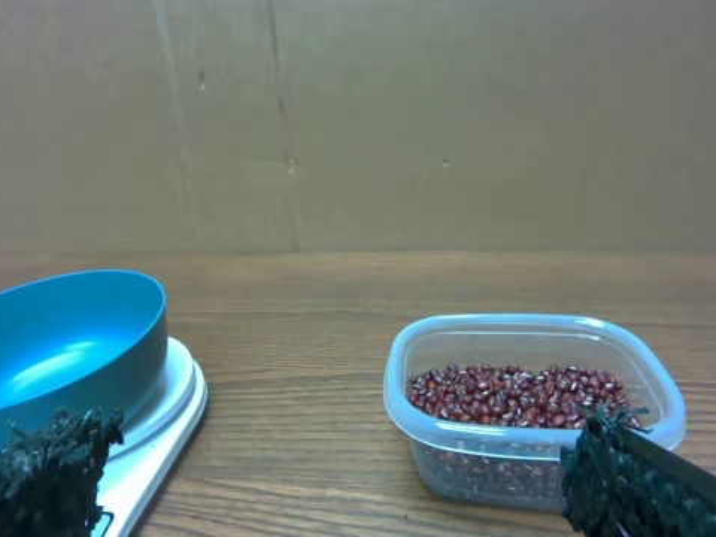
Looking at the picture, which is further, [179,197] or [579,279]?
[179,197]

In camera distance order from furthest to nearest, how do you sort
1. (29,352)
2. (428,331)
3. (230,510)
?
(29,352) > (428,331) > (230,510)

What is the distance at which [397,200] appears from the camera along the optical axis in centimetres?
60.6

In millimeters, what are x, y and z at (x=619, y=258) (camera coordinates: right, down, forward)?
(305, -11, 570)

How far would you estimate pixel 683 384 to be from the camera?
0.37 metres

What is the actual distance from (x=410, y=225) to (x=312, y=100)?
0.19m

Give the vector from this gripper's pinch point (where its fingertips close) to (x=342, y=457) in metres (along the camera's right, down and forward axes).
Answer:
(-0.008, 0.094, 0.234)

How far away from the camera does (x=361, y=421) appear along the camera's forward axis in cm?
35.9

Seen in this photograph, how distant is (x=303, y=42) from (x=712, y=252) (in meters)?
0.53

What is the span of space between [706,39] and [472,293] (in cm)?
34.6

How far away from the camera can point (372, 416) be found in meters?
0.36

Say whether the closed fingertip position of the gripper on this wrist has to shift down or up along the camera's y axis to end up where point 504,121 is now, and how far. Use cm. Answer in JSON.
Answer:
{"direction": "up", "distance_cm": 20.1}

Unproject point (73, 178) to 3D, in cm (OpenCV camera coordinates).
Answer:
(-39.4, -12.5, 65.4)

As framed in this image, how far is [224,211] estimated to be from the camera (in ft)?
2.11

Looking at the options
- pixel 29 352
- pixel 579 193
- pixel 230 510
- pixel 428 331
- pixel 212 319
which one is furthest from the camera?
pixel 579 193

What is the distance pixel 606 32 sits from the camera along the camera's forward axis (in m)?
0.50

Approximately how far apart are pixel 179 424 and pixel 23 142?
1.749 ft

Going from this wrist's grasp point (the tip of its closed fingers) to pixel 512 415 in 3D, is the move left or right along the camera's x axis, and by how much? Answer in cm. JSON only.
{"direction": "right", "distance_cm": 9.4}

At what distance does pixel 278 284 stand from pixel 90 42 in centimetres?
37.5

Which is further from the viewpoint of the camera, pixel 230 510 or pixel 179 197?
pixel 179 197

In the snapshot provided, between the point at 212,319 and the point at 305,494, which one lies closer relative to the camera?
the point at 305,494

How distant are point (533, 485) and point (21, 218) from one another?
2.475ft

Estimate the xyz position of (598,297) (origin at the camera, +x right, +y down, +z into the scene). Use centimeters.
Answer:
(24.3, 2.9, 49.4)

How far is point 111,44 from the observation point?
1.880 feet

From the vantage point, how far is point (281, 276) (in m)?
0.59

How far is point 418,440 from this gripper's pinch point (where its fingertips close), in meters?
0.19

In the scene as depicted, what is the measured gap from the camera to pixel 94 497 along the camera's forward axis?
91 millimetres
